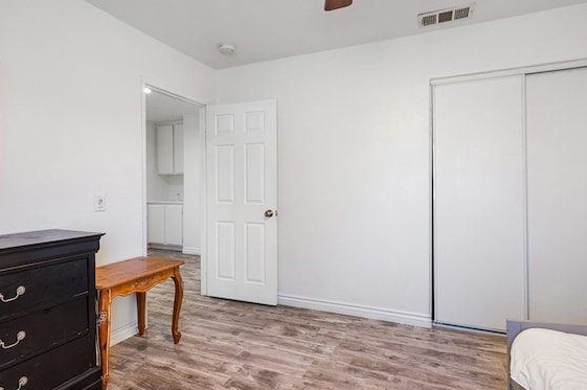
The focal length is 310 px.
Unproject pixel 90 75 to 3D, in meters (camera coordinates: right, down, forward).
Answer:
(-1.48, -0.87, 2.33)

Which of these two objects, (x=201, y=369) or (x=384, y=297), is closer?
(x=201, y=369)

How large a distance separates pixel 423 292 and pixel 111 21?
11.2ft

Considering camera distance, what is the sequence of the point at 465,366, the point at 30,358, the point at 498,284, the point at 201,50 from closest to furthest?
the point at 30,358 < the point at 465,366 < the point at 498,284 < the point at 201,50

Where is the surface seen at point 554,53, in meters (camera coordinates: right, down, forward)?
(2.00, -1.08, 2.35)

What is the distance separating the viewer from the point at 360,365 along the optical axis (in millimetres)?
2163

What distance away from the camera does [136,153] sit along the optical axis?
2688 millimetres

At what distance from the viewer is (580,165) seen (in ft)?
7.61

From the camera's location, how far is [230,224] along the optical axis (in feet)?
11.3

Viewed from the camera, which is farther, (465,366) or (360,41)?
(360,41)

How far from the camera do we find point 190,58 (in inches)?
128

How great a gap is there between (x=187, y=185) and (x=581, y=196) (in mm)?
5543

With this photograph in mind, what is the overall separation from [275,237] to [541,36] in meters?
2.84

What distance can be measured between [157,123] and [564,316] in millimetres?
6851

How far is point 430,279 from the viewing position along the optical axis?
2.76 meters

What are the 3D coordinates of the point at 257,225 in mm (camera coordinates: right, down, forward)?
(-370, 319, 3334)

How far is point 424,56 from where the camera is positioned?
2.73 meters

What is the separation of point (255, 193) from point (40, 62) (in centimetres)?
196

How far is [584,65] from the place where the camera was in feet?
7.48

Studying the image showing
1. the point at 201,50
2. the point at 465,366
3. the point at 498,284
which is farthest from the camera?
the point at 201,50

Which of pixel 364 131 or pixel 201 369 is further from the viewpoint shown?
pixel 364 131

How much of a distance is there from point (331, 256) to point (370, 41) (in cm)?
208

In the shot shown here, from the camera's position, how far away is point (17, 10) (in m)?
1.93
